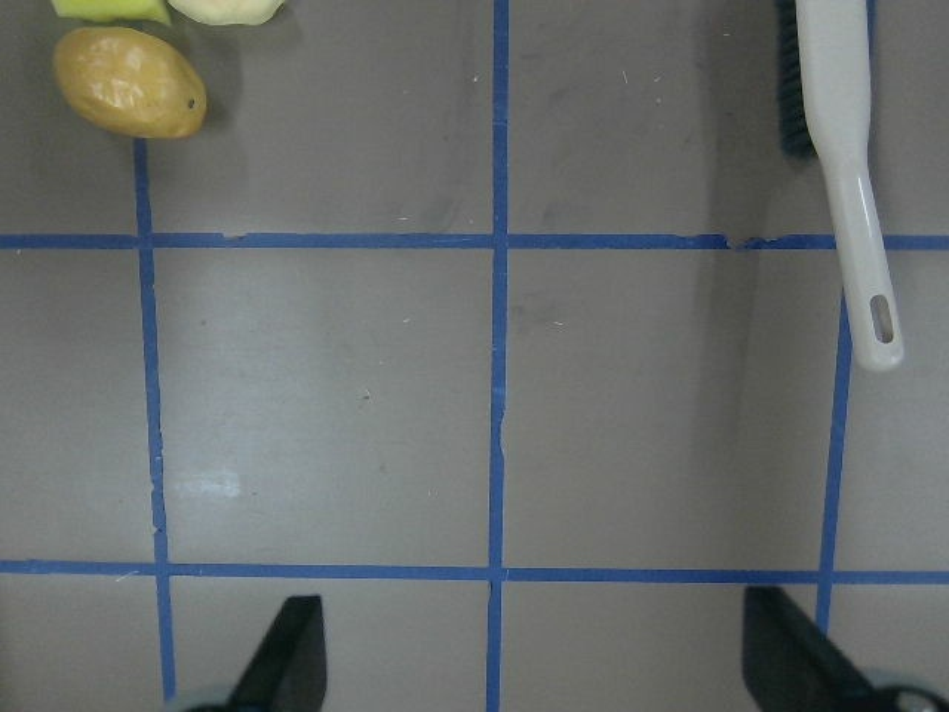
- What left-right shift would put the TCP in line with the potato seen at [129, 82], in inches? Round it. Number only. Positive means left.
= 9
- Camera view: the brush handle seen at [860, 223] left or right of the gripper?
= right
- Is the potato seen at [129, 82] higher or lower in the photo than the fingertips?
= higher
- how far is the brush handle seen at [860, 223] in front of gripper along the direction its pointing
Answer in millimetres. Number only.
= 248
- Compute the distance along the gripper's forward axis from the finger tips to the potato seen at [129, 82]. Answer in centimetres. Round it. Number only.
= 26
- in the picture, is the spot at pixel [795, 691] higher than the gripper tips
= no
